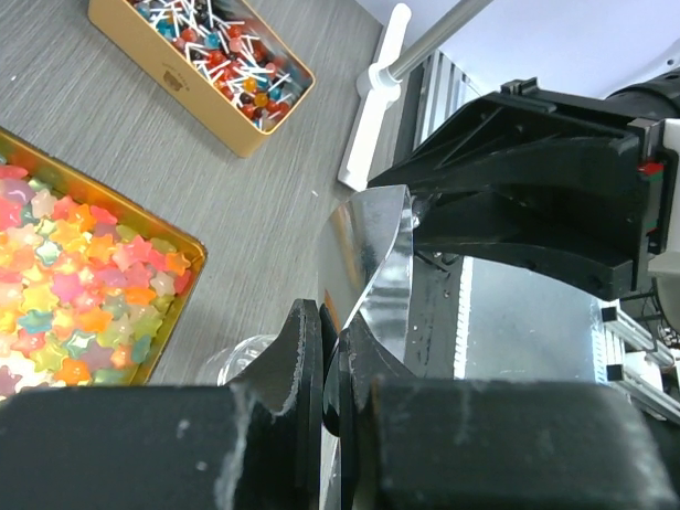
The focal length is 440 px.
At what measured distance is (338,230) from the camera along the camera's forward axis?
0.158 meters

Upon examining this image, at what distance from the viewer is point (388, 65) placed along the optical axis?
56.2cm

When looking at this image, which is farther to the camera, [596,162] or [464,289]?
[464,289]

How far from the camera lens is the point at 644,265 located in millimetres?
174

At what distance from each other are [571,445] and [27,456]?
1.53 inches

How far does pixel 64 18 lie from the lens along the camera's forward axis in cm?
36.9

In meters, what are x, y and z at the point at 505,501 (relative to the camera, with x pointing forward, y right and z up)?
(0.029, 0.011, -0.017)

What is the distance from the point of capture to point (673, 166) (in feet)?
0.528

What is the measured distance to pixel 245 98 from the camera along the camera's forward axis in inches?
17.44

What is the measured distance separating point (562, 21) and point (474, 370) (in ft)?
1.818

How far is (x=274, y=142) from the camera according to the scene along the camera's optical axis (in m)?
0.470

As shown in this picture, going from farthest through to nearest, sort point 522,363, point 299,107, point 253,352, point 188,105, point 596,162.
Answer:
point 522,363, point 299,107, point 188,105, point 253,352, point 596,162

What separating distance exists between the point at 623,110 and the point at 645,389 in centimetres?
83.1

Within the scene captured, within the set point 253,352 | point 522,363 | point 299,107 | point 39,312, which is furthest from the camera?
point 522,363

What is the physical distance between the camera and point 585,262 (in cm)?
17.9

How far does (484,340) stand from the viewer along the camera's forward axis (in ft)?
1.931

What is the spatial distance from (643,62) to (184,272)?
2.575ft

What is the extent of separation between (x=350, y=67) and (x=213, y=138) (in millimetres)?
255

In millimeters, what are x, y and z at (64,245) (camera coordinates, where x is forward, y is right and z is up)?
(308, -198, 7)

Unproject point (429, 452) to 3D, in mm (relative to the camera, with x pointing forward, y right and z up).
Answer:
(31, 6, -14)

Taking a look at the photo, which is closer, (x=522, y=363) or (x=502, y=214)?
(x=502, y=214)

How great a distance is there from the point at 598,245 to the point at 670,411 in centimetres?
92.4

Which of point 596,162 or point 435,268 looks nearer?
point 596,162
